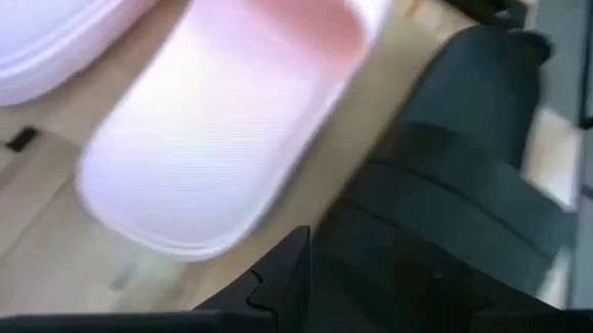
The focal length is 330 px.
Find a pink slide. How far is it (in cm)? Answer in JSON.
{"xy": [199, 143], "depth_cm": 14.7}
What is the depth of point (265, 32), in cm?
17.4
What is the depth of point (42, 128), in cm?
15.4
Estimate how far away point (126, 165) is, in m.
0.133
